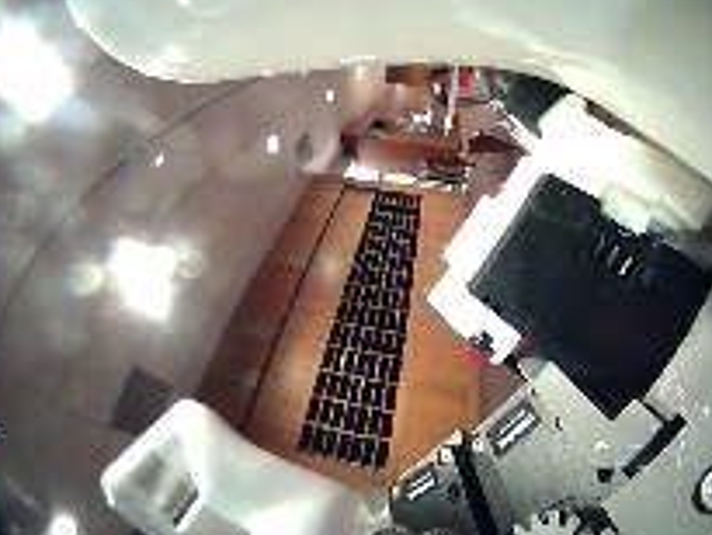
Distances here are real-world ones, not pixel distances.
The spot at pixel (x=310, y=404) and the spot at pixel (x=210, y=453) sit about 9.4 feet from each other.
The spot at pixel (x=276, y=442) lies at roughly 8.0 feet from the camera.
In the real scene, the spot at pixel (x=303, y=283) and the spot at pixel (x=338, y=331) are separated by 2.7 feet, point to point.
